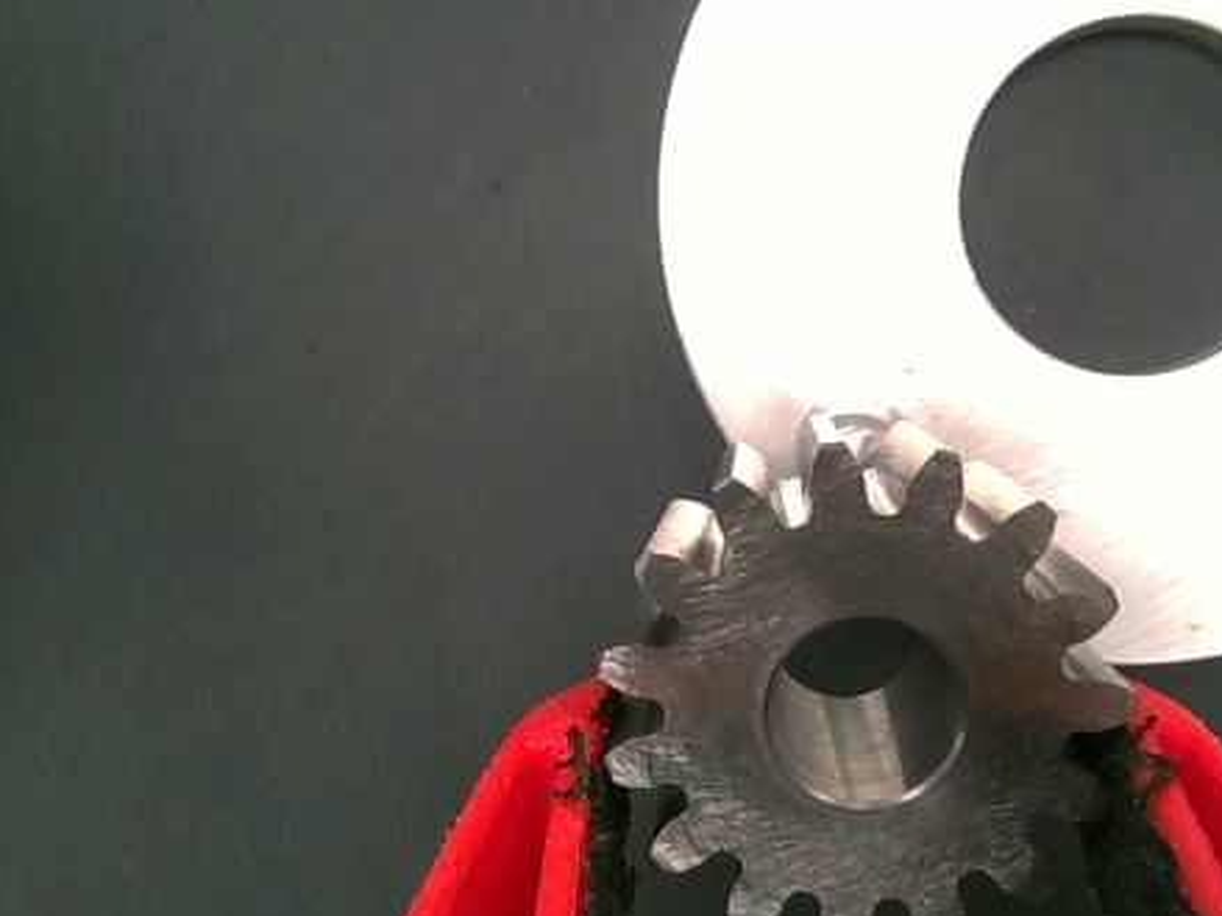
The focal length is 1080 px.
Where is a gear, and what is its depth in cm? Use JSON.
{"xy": [872, 789], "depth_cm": 8.6}
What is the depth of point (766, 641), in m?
0.082
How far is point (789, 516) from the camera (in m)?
0.082
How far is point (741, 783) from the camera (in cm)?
8.4
